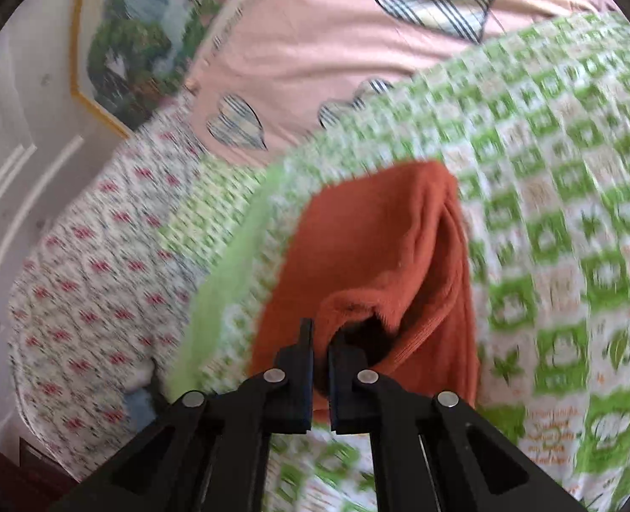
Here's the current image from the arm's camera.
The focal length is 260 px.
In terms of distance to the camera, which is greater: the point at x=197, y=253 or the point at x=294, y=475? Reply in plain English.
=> The point at x=197, y=253, by depth.
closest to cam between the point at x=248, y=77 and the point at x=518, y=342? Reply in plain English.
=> The point at x=518, y=342, it seems.
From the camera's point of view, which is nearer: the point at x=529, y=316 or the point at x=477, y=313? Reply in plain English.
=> The point at x=529, y=316 is the nearer one.
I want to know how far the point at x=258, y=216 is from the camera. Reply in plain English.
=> Around 66.8 centimeters.
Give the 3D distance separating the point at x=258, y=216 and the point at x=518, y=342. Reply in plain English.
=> The distance is about 63.0 centimeters.
